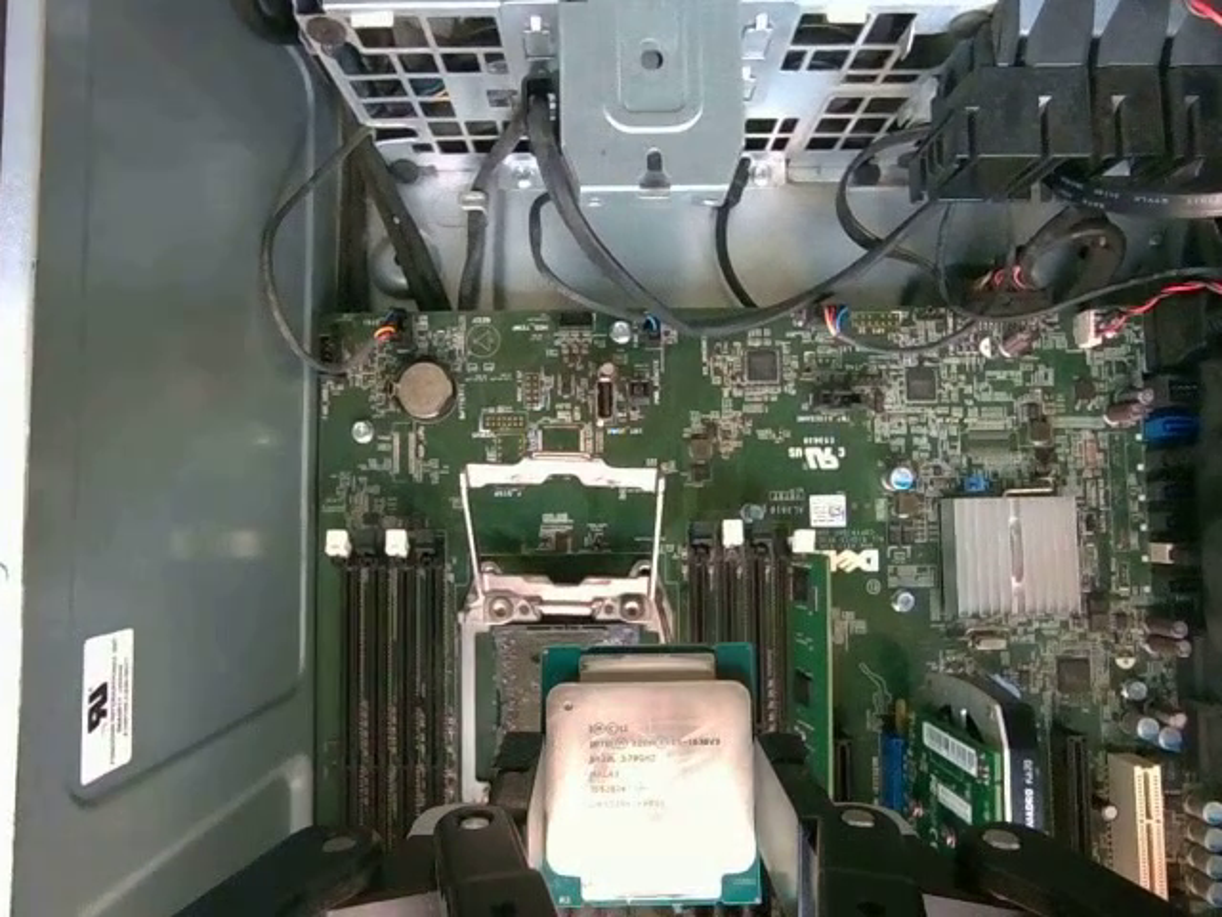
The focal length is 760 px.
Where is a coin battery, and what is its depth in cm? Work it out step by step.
Pixel: (422, 390)
Endpoints: (404, 370), (447, 413)
Apparent span = √((447 − 404)² + (413 − 370)²) = 61 px
Actual span ≈ 2.2 cm
Depth = focal length × actual span ÷ apparent span = 760 × 2.2 ÷ 61 = 27.4 cm
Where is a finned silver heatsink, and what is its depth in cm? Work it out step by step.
Pixel: (1007, 554)
Endpoints: (944, 559), (1079, 556)
Apparent span = √((1079 − 944)² + (559 − 556)²) = 135 px
Actual span ≈ 4.7 cm
Depth = focal length × actual span ÷ apparent span = 760 × 4.7 ÷ 135 = 26.5 cm
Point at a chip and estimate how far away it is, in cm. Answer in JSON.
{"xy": [650, 774], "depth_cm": 15.4}
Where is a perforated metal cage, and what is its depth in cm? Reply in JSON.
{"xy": [650, 86], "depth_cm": 19.9}
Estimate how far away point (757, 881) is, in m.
0.156
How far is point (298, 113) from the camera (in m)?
0.267
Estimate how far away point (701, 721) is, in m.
0.156
